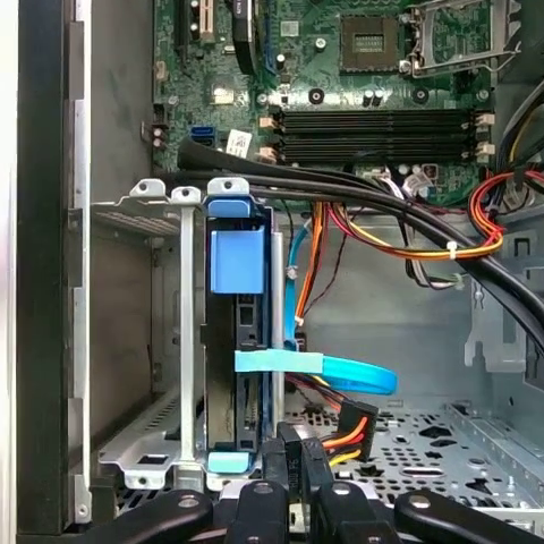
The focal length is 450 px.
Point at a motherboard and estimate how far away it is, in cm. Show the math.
Position in the image: (283, 82)
Endpoints: (155, 103), (491, 103)
Size in pixels = 491 - 155 = 336 px
Actual size ≈ 24.3 cm
Distance from the camera = focal length · actual size / size in pixels = 450 · 24.3 / 336 = 32.5 cm
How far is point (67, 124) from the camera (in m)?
0.178
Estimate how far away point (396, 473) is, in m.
0.229
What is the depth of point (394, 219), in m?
0.334
